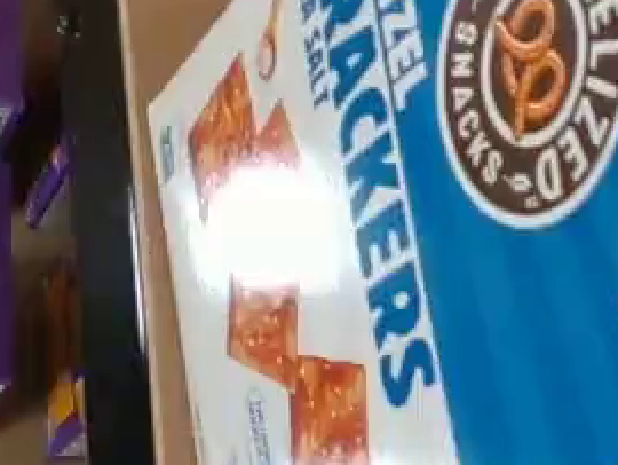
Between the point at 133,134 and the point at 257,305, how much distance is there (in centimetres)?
9.4

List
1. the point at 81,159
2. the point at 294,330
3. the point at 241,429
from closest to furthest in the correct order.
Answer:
the point at 294,330 → the point at 241,429 → the point at 81,159

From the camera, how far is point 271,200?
12.67 inches

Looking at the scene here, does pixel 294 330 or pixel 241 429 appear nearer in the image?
pixel 294 330

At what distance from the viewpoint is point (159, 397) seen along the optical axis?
0.376 meters

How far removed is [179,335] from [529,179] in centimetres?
17.2

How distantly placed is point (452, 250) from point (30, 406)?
82.1 cm

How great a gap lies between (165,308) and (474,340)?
0.156 m

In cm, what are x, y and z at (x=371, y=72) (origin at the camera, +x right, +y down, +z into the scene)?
(1.3, -3.2, 27.9)

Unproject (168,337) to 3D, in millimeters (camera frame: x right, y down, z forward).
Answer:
(-37, 28, 381)

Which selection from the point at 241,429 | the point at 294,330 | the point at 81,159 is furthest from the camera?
the point at 81,159

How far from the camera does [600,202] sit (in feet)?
0.694

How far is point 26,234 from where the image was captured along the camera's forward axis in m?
1.076

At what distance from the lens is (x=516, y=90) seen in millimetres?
235

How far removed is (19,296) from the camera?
1055 millimetres

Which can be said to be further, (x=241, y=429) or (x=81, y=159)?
(x=81, y=159)

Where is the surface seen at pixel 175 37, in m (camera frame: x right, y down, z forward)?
(-0.039, -0.057, 0.417)

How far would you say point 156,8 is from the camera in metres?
0.418

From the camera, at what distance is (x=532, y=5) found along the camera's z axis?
0.232 m

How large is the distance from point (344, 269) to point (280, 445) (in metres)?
0.053

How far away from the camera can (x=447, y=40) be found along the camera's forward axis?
0.833 feet

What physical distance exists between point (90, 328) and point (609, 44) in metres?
0.255
